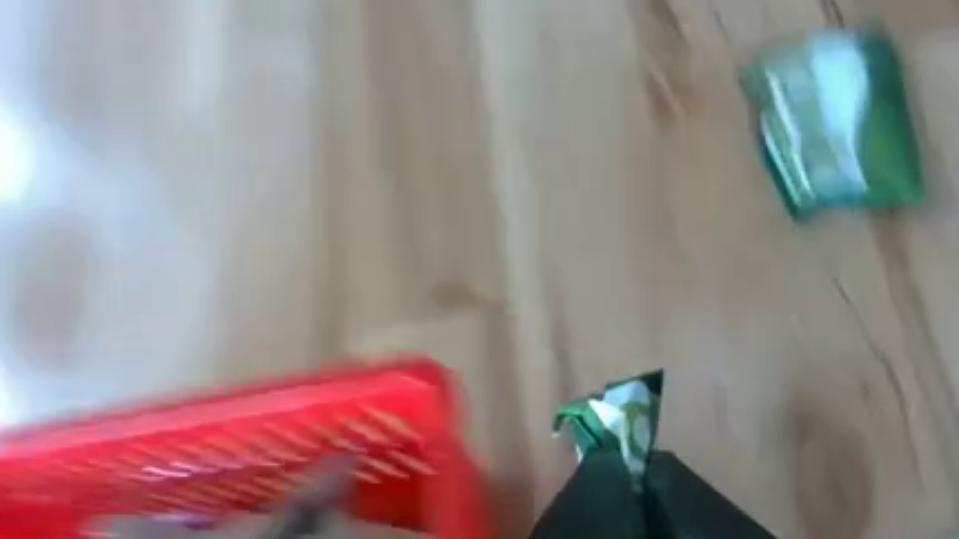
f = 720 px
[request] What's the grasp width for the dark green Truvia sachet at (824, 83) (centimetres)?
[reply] 3.4 centimetres
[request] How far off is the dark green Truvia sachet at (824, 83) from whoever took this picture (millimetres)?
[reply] 174 millimetres
